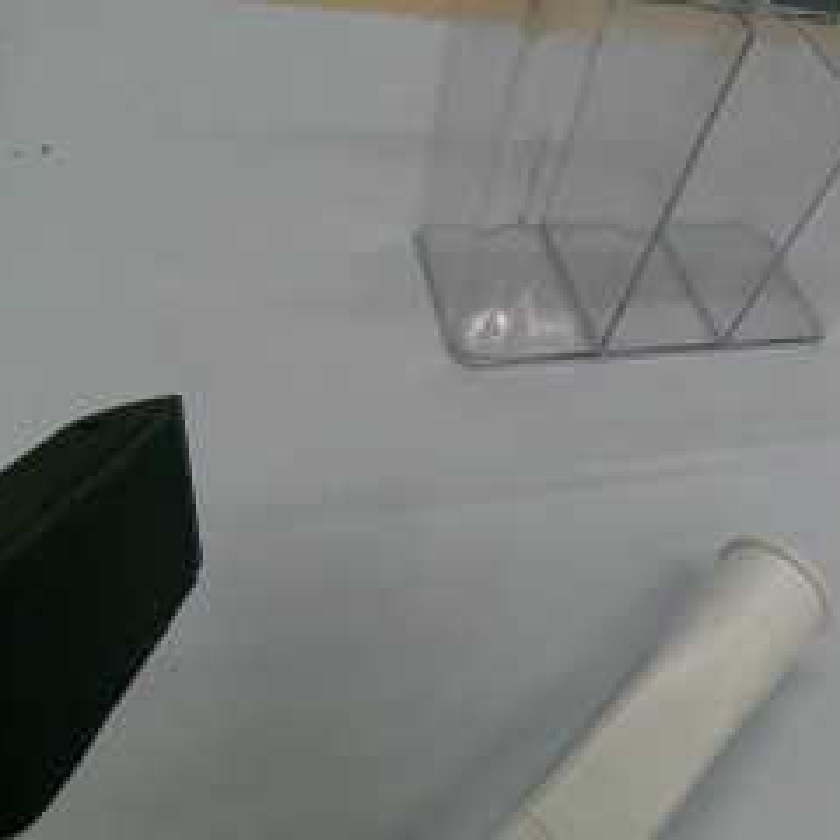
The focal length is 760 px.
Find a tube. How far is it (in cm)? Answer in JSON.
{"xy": [680, 701], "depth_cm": 14.8}
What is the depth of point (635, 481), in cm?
19.8
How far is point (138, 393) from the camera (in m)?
0.182
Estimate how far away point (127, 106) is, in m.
0.246
